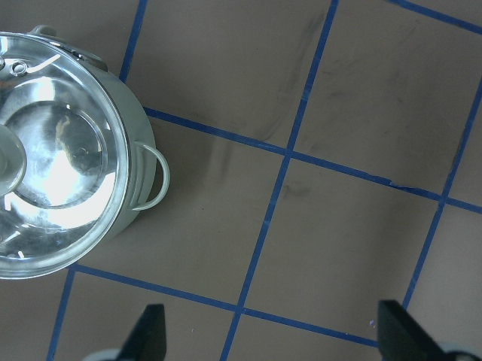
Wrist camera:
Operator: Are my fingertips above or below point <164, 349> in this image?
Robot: above
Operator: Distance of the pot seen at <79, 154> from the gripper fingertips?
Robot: about 31.4 cm
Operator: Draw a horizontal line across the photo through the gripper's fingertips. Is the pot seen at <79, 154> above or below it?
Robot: above
